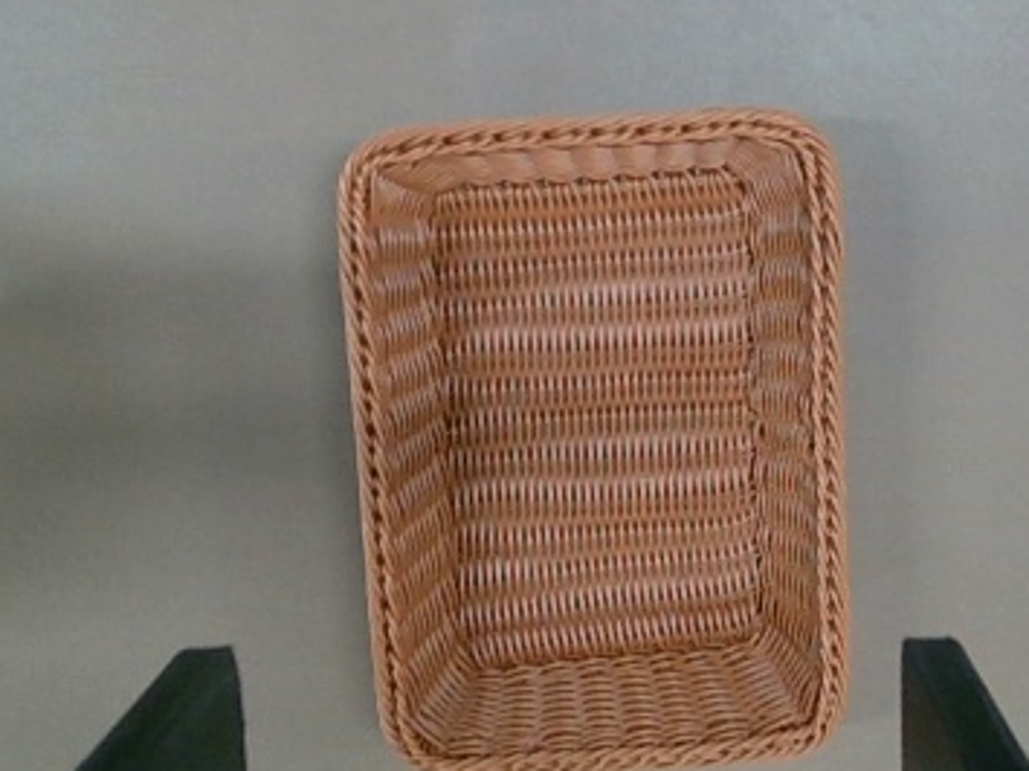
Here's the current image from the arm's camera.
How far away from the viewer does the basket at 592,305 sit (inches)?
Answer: 24.1 inches
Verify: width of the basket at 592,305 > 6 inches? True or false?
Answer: true
